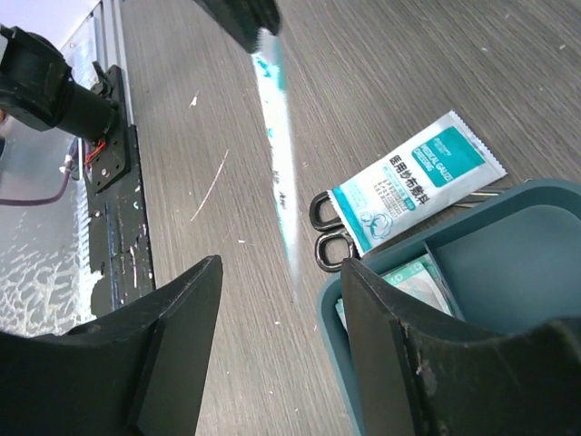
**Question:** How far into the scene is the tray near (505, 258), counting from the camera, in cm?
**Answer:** approximately 19.9 cm

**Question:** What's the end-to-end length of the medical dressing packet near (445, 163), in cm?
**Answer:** approximately 10.0 cm

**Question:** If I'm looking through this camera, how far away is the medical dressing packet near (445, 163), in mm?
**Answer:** approximately 225 mm

